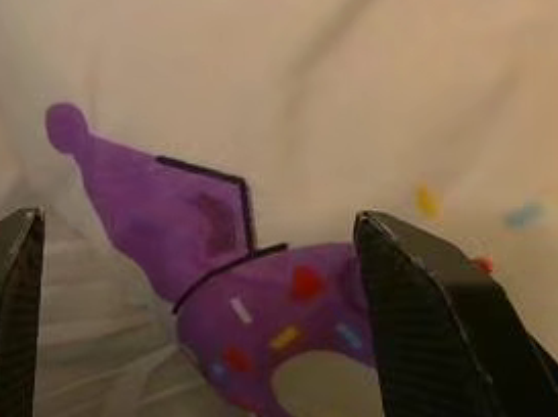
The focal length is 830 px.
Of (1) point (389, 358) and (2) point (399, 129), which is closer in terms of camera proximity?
(1) point (389, 358)

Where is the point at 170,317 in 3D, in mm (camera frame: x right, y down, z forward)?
(-25, 25, 189)

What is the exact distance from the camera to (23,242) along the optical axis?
0.097 meters

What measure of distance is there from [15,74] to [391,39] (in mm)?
83

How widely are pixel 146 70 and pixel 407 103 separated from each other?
0.172 feet

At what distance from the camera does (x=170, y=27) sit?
168 mm

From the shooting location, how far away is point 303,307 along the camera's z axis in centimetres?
17.5

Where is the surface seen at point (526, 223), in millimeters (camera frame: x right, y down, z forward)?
(45, 2, 164)

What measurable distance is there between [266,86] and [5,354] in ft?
0.311

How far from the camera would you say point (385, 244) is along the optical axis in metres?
0.111

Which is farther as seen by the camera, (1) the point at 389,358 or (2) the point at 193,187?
(2) the point at 193,187

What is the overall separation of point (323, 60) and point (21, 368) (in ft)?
0.309

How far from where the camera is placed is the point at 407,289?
0.338 feet

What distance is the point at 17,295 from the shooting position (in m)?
0.090

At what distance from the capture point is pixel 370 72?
162 mm

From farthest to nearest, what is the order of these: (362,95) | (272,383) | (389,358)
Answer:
(272,383) > (362,95) > (389,358)

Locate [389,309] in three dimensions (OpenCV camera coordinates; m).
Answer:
(0.013, 0.013, 0.110)

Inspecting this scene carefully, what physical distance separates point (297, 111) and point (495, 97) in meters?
0.036

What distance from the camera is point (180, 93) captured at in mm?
167

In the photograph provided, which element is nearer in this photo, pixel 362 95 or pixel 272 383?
pixel 362 95

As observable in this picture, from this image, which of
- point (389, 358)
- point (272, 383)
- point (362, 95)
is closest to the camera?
point (389, 358)

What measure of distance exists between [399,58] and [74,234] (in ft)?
0.305

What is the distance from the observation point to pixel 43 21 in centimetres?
17.5
